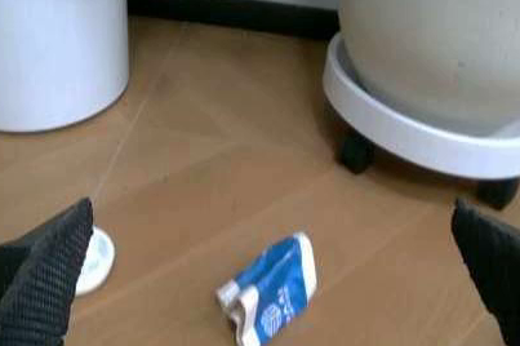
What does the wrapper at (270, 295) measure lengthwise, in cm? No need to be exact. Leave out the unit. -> 12
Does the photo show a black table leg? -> No
